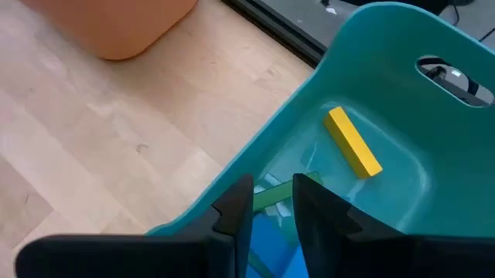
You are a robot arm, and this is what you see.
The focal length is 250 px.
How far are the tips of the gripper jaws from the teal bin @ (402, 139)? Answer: 0.222 meters
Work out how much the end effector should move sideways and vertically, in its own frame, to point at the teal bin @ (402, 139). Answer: 0.154 meters right / 0.038 meters down
